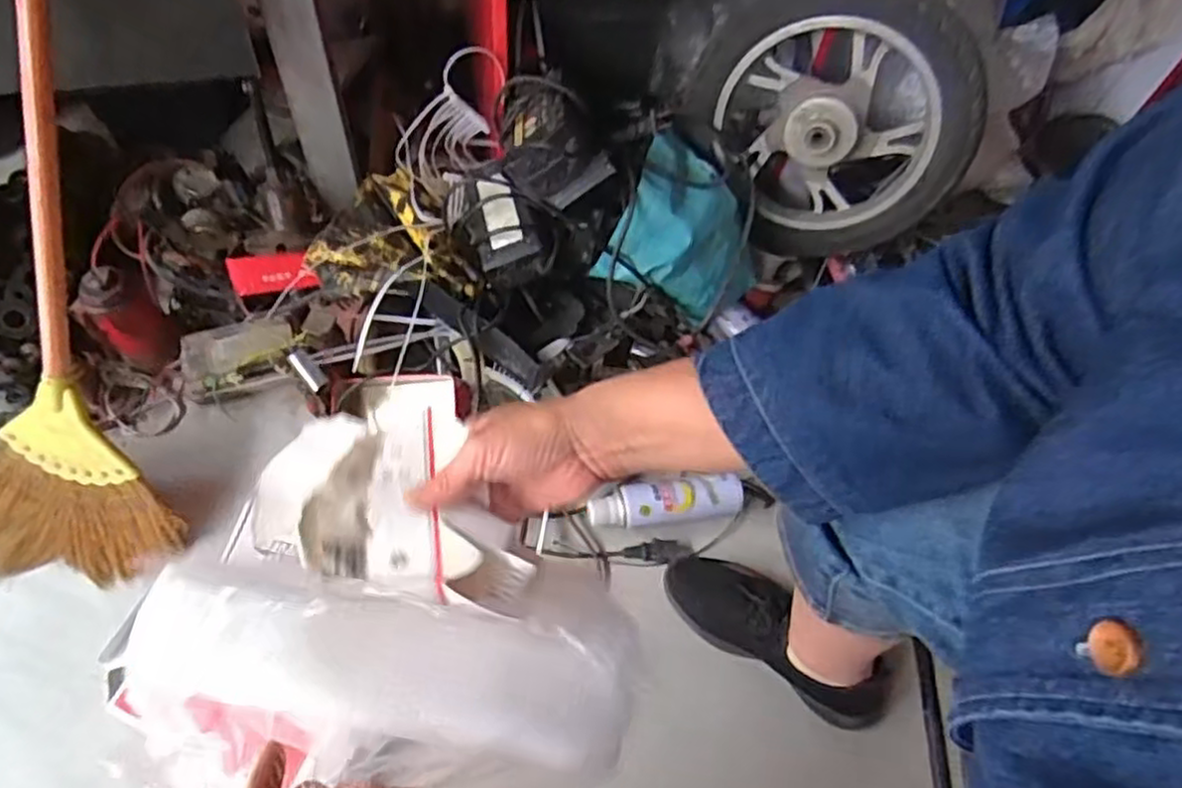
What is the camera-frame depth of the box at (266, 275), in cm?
97.1
